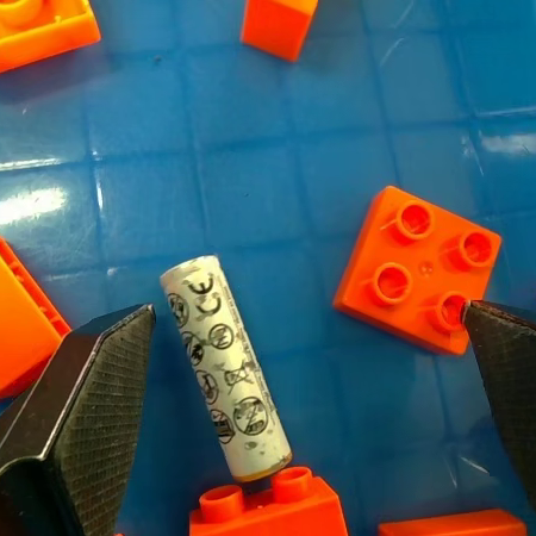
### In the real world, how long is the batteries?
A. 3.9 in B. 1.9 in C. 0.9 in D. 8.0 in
B

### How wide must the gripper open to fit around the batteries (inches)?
0.5 in

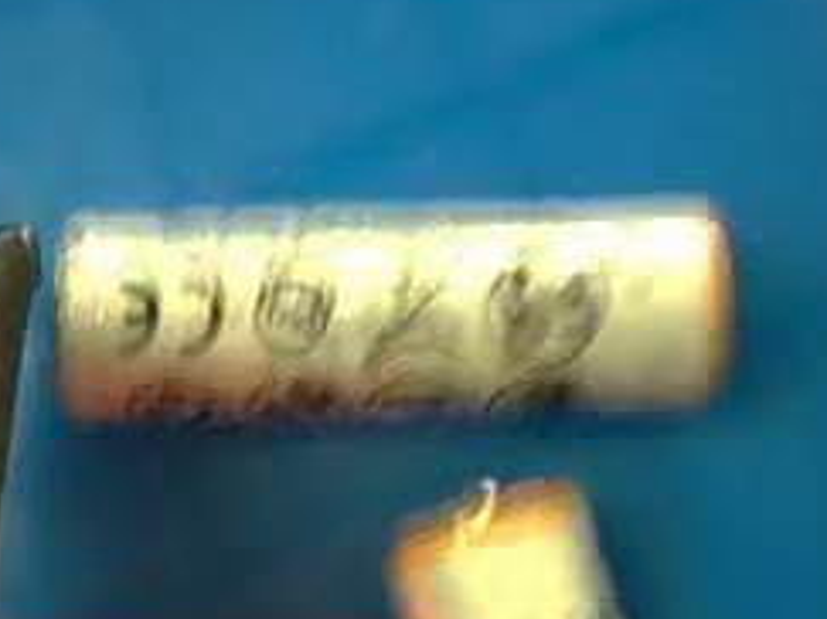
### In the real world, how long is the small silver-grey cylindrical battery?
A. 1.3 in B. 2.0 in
B

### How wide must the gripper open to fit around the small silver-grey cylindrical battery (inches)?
0.6 in

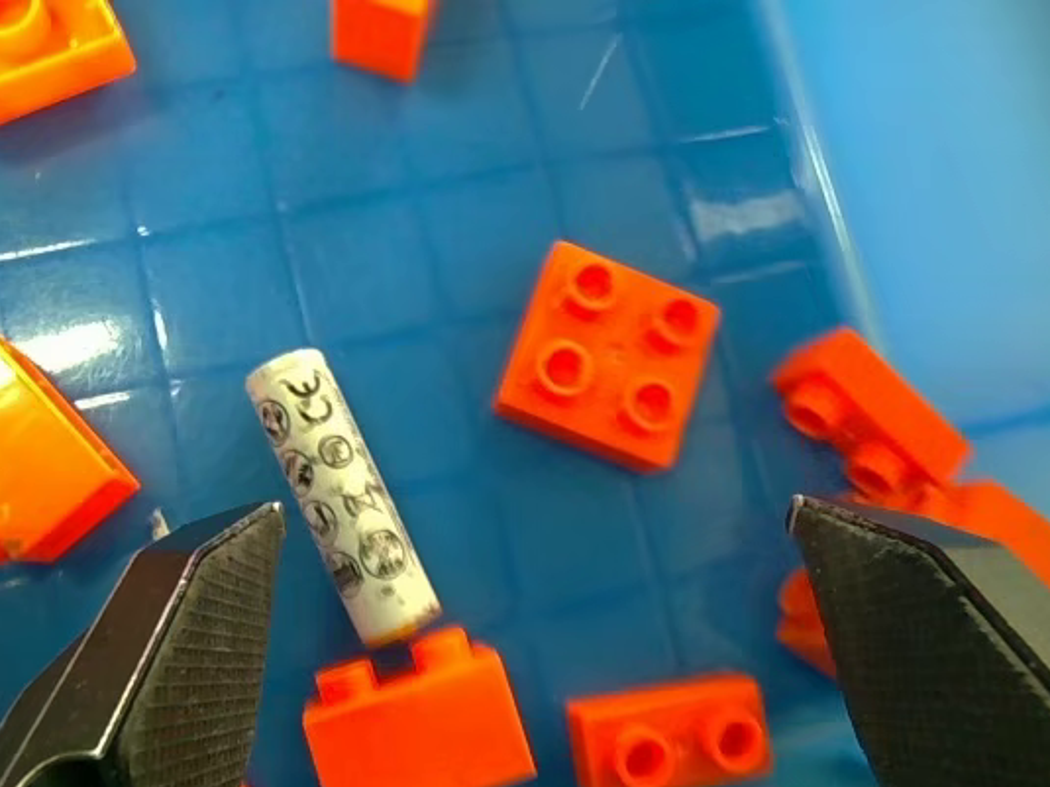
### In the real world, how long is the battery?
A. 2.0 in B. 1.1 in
A

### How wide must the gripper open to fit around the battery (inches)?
0.5 in

